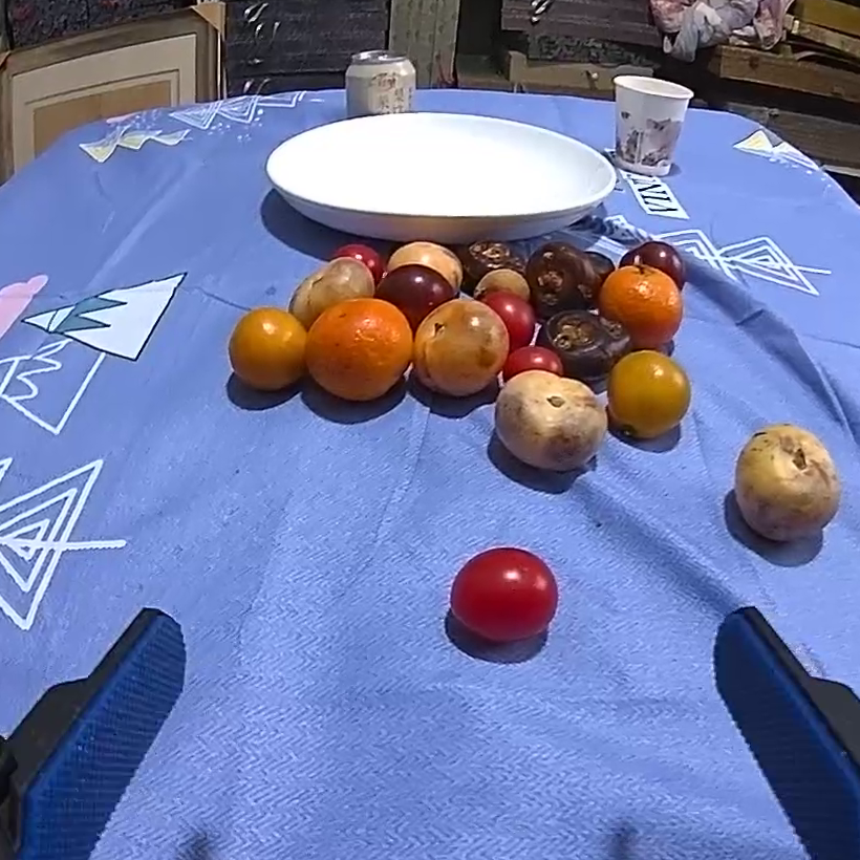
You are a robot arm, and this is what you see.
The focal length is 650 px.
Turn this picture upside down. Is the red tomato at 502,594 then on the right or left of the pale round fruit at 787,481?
right
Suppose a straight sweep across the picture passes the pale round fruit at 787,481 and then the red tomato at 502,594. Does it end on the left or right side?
left
